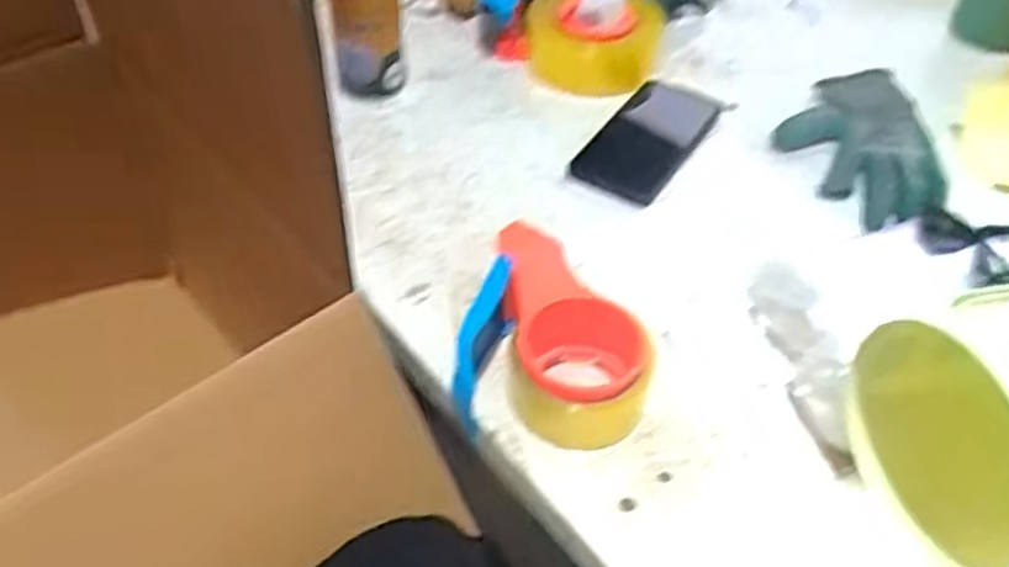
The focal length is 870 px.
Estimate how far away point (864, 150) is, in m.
0.752
